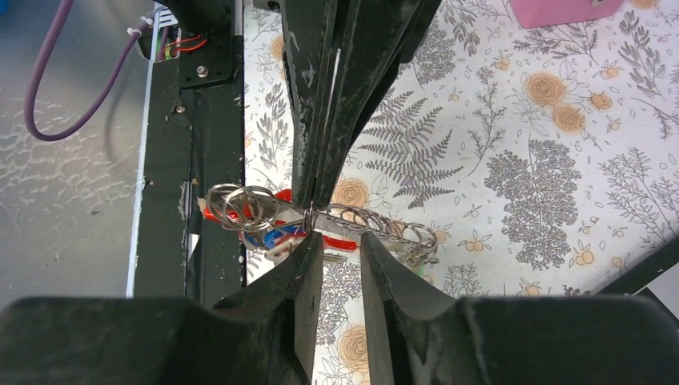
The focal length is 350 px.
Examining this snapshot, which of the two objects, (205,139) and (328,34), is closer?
(328,34)

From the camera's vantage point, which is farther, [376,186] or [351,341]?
[376,186]

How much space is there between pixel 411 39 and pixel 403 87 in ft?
0.827

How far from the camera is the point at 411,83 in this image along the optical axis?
39.1cm

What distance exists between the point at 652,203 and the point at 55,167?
65.5 centimetres

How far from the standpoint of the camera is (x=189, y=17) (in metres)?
0.416

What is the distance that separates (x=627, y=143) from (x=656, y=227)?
8.4 centimetres

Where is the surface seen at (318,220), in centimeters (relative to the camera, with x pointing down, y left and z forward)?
(1.1, 1.1, 15.9)

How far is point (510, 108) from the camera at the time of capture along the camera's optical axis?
36.6cm

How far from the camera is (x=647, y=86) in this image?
0.353 m

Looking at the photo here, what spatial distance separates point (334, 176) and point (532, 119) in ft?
1.026

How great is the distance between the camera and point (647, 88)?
1.155ft

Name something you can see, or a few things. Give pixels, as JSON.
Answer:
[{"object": "keyring", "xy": [375, 228]}]

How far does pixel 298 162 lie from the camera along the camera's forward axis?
0.423ft

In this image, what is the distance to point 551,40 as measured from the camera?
383 mm

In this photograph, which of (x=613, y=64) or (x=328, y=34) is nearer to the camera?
(x=328, y=34)

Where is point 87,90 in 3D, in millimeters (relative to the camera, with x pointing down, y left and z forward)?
(-141, 339, 455)

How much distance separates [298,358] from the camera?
0.267ft
